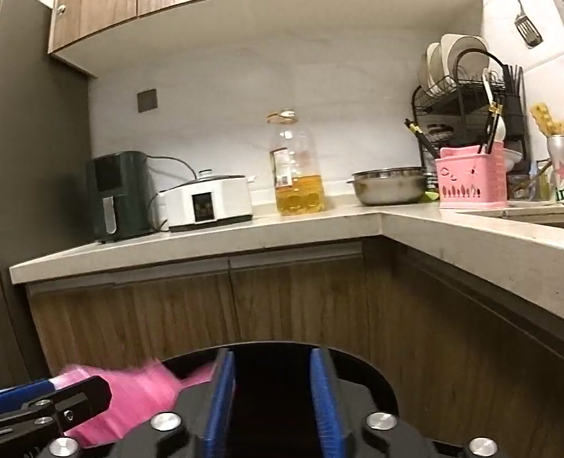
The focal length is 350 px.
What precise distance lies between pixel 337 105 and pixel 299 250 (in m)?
0.751

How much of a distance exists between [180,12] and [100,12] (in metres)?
0.290

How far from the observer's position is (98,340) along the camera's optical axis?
75.5 cm

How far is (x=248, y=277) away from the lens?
0.733 meters

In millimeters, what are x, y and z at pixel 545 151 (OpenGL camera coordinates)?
(755, 252, -754)

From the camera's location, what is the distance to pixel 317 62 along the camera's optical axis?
122.6 cm

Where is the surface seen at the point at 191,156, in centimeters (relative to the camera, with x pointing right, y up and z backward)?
(-34.1, 28.3, -125.7)

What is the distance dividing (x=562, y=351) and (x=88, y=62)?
1.524m

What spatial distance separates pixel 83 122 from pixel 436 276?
1370mm

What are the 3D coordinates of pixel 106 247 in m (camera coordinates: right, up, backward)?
(-0.424, -0.036, -0.752)

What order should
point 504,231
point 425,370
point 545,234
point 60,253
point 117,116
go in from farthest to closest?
1. point 117,116
2. point 60,253
3. point 425,370
4. point 504,231
5. point 545,234

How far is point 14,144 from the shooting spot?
783mm

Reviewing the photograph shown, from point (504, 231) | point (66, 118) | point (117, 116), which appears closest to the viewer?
point (504, 231)

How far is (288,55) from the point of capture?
1.226 m

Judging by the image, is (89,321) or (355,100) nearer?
(89,321)

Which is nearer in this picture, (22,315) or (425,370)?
(425,370)

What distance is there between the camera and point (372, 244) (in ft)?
2.354

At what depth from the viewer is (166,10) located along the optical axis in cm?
89.0

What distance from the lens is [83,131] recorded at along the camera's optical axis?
3.915 feet

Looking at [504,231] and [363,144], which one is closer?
[504,231]

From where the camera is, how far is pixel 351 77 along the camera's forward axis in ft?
4.027

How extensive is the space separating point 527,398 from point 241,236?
23.27 inches

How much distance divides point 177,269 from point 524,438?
2.317ft
